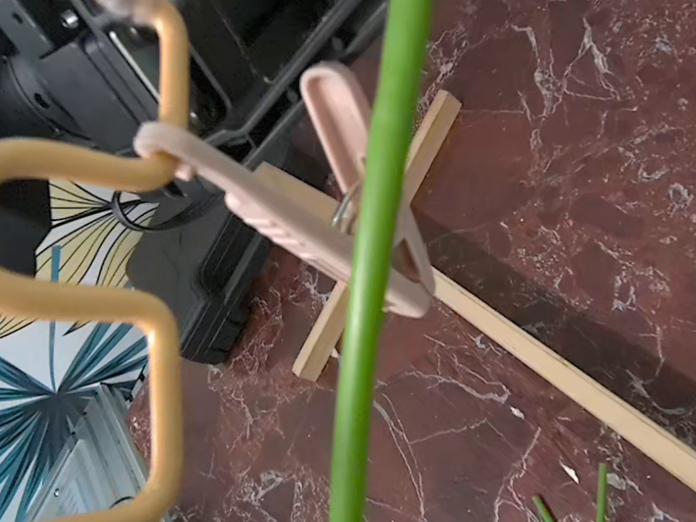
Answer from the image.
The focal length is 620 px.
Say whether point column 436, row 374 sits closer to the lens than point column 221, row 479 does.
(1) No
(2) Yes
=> 2
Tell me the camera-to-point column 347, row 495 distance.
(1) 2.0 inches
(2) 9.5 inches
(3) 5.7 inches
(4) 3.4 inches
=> 4
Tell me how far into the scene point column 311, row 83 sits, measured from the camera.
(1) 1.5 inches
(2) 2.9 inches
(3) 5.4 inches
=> 3
